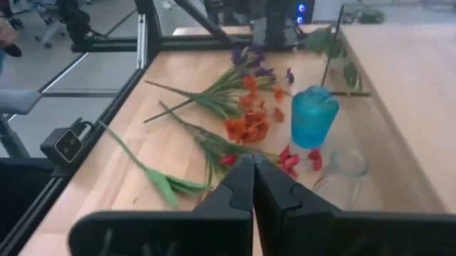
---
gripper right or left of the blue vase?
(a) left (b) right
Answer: a
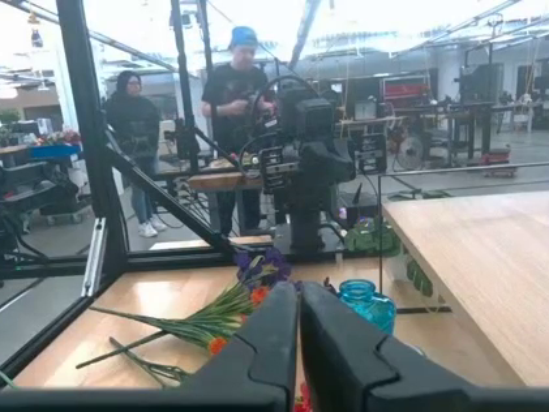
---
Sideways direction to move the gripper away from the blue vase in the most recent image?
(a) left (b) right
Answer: a
